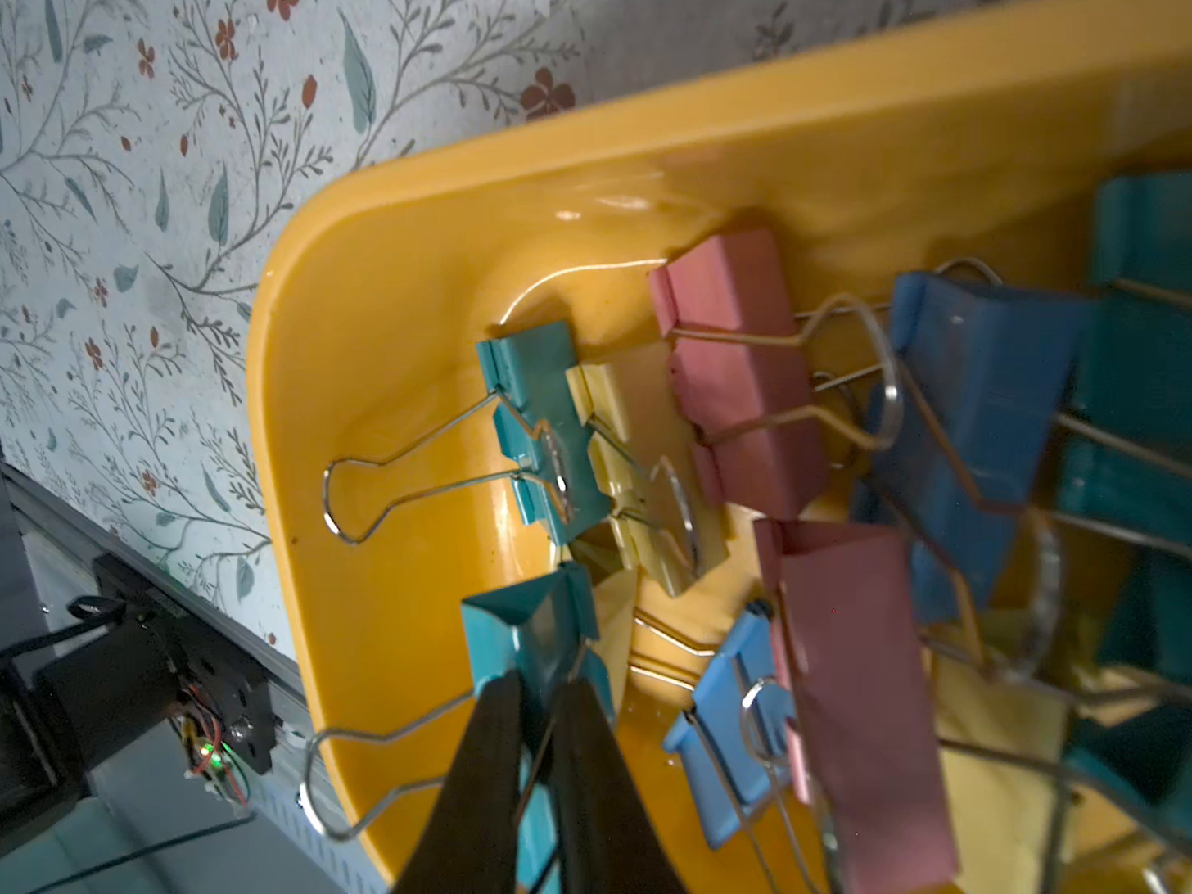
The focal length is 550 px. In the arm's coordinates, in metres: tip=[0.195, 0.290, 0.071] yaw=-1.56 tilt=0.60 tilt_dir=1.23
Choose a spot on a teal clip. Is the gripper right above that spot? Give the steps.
Teal clip: pixel (530, 618)
Spot straight below the gripper: (642, 585)
Offset right in the image ≈ -0.001 m
Offset up in the image ≈ 0.018 m, after correcting for the viewing angle (in raw pixels, the point is below the landing spot)
Image right, in the arm's axes = (cos(yaw), sin(yaw)) = (cos(-1.56), sin(-1.56)) = (0.011, -1.000)
Image up, in the arm's axes = (-sin(yaw), cos(yaw)) = (1.000, 0.011)
Move = offset right * image right + offset up * image up = -0.001 * (0.011, -1.000) + 0.018 * (1.000, 0.011) = (0.018, 0.001) m
New position = tip + move = (0.195, 0.290) + (0.018, 0.001) = (0.213, 0.291) m
Distance to move = sqrt(0.018^2 + 0.001^2) = 0.018 m
Lined up (within 0.02 m)? 0.018 < 0.02, so yes
